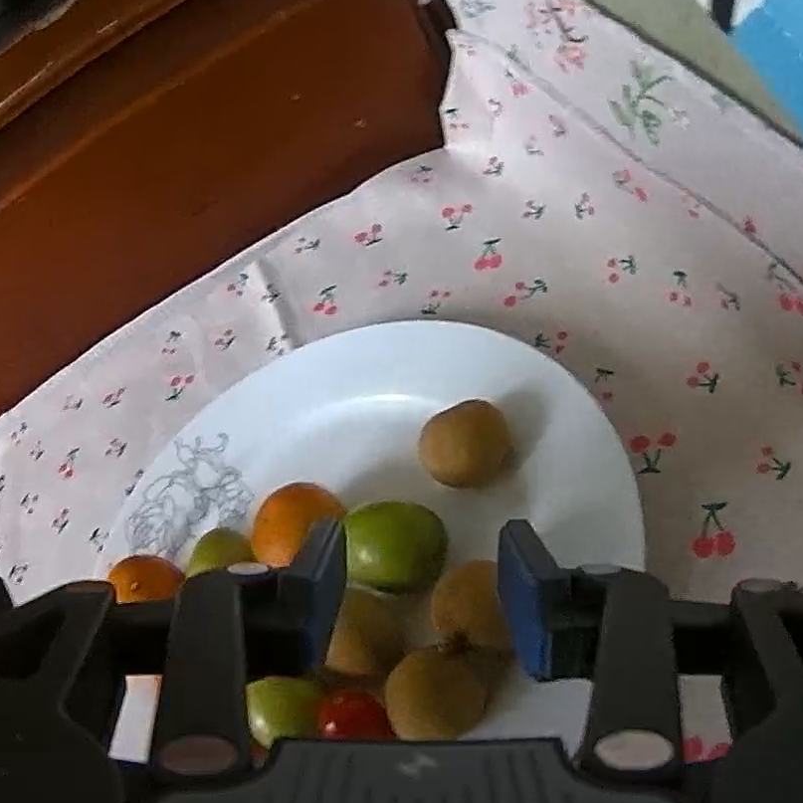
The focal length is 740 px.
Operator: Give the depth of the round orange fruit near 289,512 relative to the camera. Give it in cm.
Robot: approximately 23.1 cm
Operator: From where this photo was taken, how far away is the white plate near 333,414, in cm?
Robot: approximately 28.8 cm
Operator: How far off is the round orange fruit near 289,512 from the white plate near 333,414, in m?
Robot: approximately 0.064 m
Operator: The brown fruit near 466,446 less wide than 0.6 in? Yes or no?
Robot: no
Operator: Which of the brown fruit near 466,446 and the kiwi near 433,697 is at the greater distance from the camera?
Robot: the brown fruit
